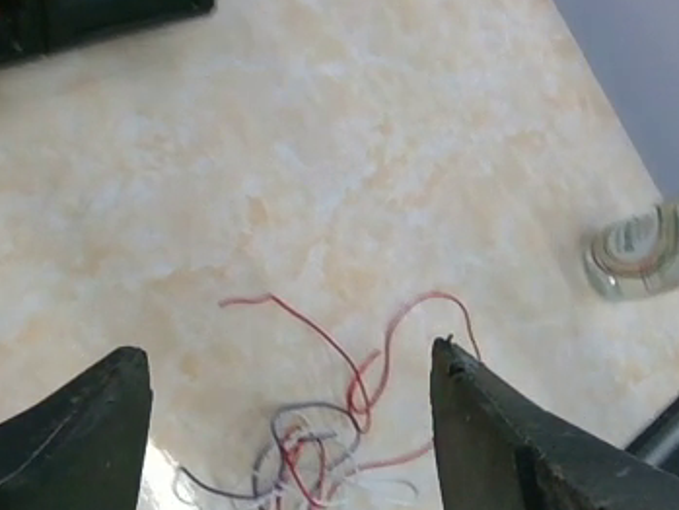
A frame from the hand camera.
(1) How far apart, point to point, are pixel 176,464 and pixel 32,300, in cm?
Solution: 11.7 centimetres.
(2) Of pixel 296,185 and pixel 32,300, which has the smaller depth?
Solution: Pixel 32,300.
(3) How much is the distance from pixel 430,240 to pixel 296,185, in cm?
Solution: 11.4 centimetres.
